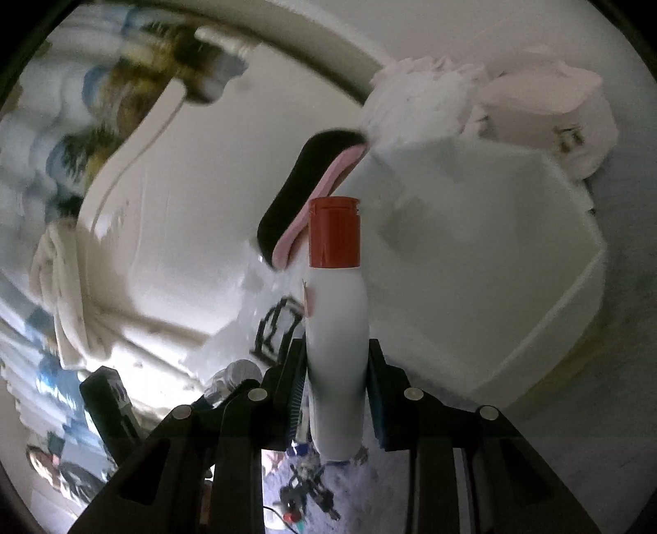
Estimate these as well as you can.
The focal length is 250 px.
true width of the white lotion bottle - 0.025 metres
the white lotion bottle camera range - 0.097 metres
